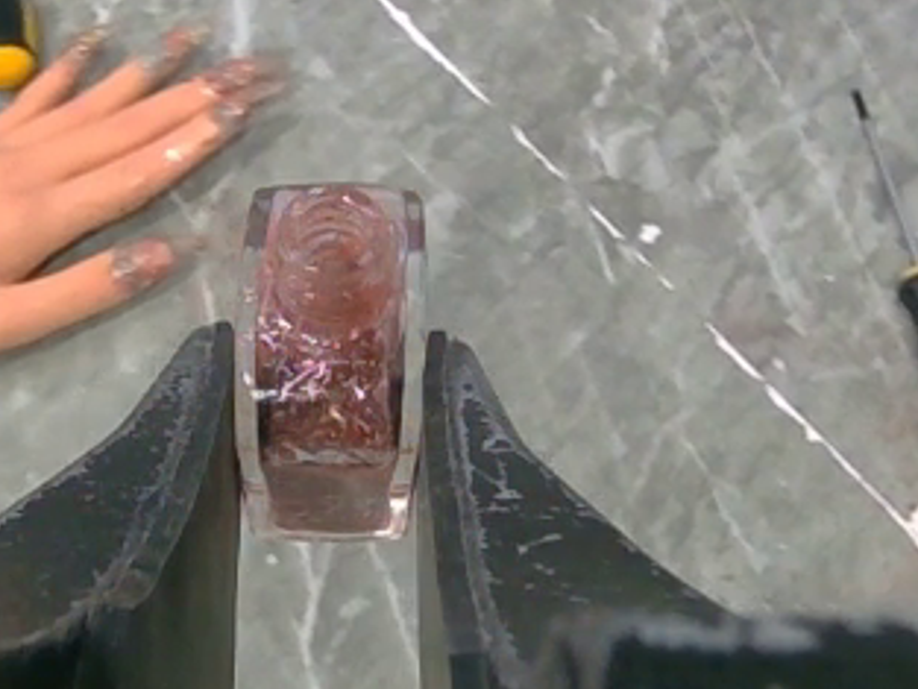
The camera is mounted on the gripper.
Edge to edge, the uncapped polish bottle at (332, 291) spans 2 centimeters.
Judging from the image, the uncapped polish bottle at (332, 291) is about 4 centimeters long.
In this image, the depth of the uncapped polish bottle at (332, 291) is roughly 14 centimeters.
